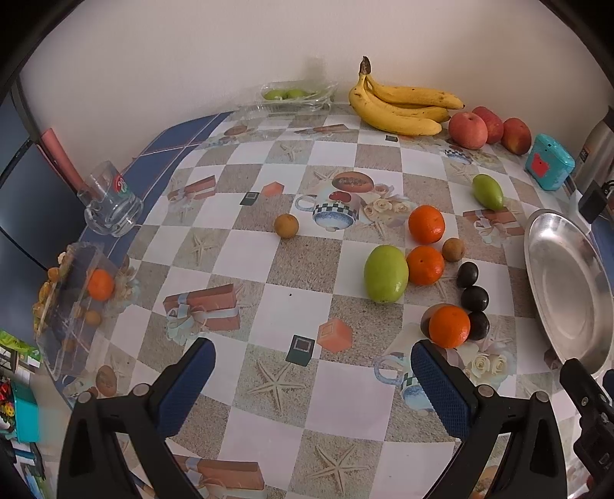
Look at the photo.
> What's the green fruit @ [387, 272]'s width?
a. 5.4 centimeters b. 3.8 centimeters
b
